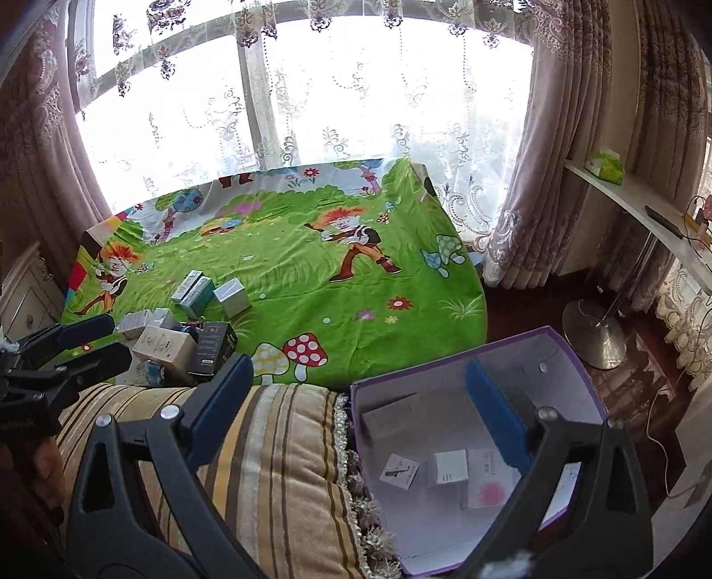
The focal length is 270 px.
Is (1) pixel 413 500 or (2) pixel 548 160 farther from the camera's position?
(2) pixel 548 160

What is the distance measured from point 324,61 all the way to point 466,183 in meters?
0.68

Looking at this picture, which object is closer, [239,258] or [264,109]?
[239,258]

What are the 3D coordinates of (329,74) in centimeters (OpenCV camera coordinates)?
(-8.9, -57.3, 61.9)

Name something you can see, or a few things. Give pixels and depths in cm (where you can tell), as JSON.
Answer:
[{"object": "wall shelf", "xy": [641, 209]}, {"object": "purple box", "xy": [580, 373], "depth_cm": 26.9}]

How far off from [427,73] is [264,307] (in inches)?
30.78

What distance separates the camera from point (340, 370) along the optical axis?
320 mm

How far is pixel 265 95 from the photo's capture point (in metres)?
0.65

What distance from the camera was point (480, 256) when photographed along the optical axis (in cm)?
119.5

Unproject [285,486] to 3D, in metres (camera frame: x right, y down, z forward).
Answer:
(-0.053, 0.149, 0.147)

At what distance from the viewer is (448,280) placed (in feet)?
1.34

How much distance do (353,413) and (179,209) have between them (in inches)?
29.36

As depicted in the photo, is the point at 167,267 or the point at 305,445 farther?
the point at 167,267

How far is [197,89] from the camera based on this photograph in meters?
0.56

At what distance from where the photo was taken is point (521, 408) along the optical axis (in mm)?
69

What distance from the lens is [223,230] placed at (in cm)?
60.7

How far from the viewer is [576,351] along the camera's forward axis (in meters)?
0.89

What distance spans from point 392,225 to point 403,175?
0.13 metres
